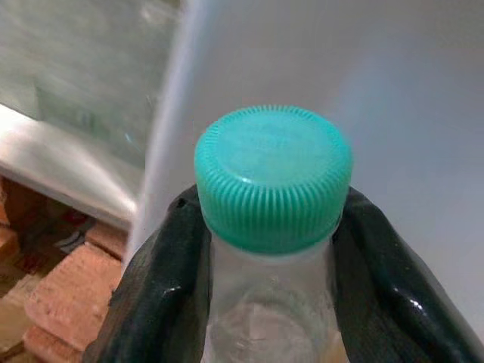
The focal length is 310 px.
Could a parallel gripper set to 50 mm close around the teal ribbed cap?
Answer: yes
